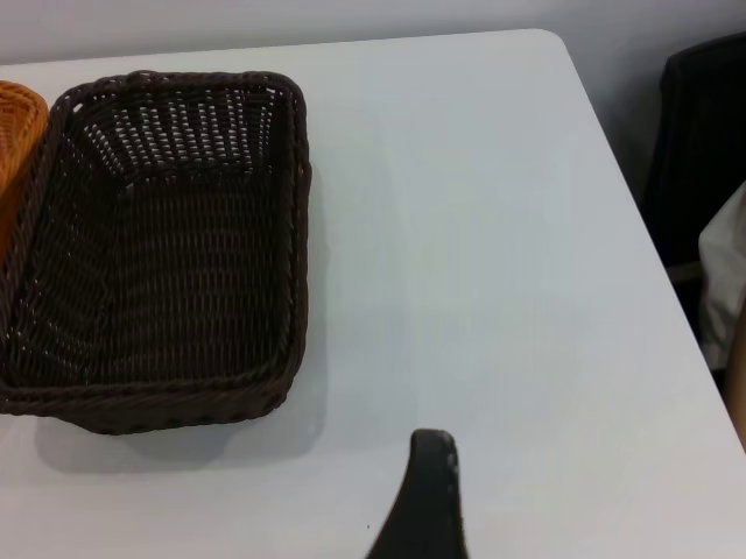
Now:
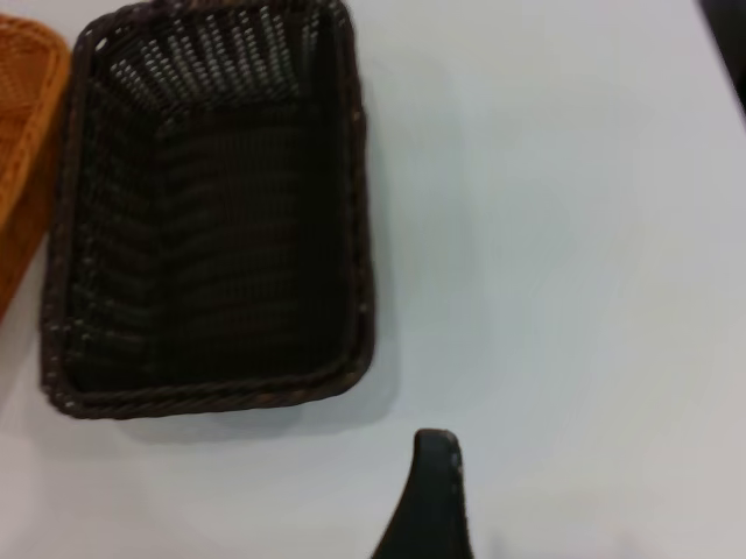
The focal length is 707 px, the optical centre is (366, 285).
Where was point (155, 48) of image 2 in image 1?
[125, 117]
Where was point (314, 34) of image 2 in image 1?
[269, 114]
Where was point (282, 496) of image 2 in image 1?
[200, 515]
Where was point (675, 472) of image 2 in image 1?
[580, 503]
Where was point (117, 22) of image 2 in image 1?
[94, 90]
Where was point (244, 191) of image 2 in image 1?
[193, 244]
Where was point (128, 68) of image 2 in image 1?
[99, 132]
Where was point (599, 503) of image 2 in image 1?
[509, 530]
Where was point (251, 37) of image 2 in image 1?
[213, 114]
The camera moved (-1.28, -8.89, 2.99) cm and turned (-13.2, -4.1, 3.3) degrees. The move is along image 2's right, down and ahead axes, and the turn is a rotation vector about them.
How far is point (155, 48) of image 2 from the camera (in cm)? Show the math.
Same point in image 1: (125, 117)
Lens distortion: small
Corrected for the turn = (125, 117) rotated by (13.2, 4.1, -3.3) degrees = (148, -48)
Shift in y = -48 - 48 = -96 px
Pixels from centre = -48 - 285 = -333 px
Depth = (focal length * move down - pixels from centre * move ahead) / shift = (707 * (-8.89) - (-333) * 2.99) / (-96) = (-6285.23 - (-995.67)) / (-96) = -5289.56 / (-96) = 55.1 cm
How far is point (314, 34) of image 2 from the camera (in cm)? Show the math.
Same point in image 1: (269, 114)
Lens distortion: small
Corrected for the turn = (269, 114) rotated by (13.2, 4.1, -3.3) degrees = (299, -65)
Shift in y = -65 - 34 = -99 px
Pixels from centre = -65 - 285 = -350 px
Depth = (focal length * move down - pixels from centre * move ahead) / shift = (707 * (-8.89) - (-350) * 2.99) / (-99) = (-6285.23 - (-1046.5)) / (-99) = -5238.73 / (-99) = 52.9 cm
